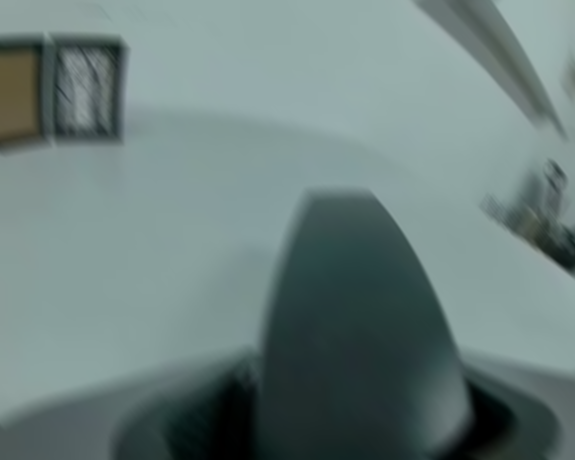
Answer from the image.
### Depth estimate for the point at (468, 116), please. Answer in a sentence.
From where the picture was taken, the point at (468, 116) is about 1012 millimetres away.

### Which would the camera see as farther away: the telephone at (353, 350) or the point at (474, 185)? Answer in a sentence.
Ranking the telephone at (353, 350) and the point at (474, 185) by depth, the farther comes out as the point at (474, 185).

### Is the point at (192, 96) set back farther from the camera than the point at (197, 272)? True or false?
True

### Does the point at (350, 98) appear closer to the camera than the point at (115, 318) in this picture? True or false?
False

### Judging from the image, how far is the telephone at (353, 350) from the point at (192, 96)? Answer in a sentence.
The actual distance between the telephone at (353, 350) and the point at (192, 96) is close to 731 millimetres.

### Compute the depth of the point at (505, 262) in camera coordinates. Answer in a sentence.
In this image, the depth of the point at (505, 262) is roughly 315 millimetres.

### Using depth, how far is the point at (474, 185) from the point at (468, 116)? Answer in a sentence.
The real-world distance between the point at (474, 185) and the point at (468, 116) is approximately 575 millimetres.

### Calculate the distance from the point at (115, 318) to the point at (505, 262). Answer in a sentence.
The distance from the point at (115, 318) to the point at (505, 262) is 490 millimetres.

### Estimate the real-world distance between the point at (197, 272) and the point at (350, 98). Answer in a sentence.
The segment joining the point at (197, 272) and the point at (350, 98) has a length of 802 millimetres.

